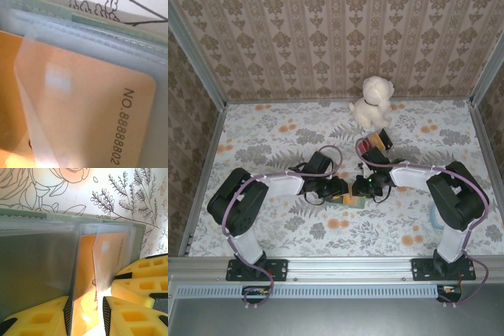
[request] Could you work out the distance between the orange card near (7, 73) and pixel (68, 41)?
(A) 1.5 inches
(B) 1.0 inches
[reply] B
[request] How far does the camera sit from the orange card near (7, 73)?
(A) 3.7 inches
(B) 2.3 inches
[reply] A
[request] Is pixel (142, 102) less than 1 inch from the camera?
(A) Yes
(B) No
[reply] B
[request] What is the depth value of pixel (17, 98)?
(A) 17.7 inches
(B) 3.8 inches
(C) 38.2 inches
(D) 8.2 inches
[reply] B
